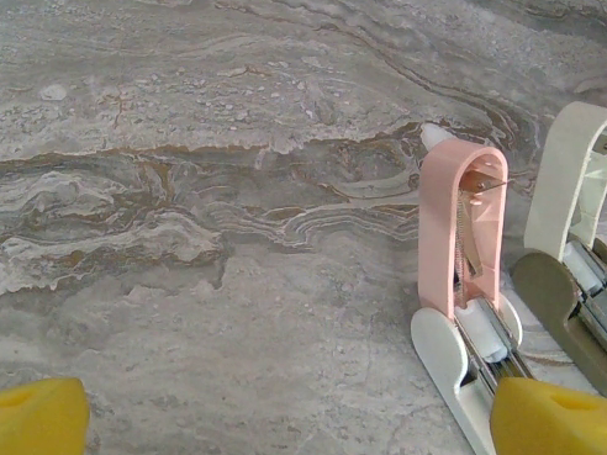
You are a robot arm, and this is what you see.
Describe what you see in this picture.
Two staplers, one pink and white and the other cream and olive, lie on the right side of a grey marbled surface, with yellow gripper fingertips at the bottom corners.
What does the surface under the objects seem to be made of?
It looks like grey stone or marble with brown and white veins.
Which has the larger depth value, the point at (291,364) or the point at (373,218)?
the point at (373,218)
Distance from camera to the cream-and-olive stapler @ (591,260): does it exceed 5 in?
yes
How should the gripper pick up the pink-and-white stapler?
Grip it gently across its narrow sides, keeping clear of the hinge and the exposed metal parts.
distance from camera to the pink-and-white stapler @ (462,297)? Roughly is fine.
~6 in
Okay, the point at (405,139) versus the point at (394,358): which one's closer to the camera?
the point at (394,358)
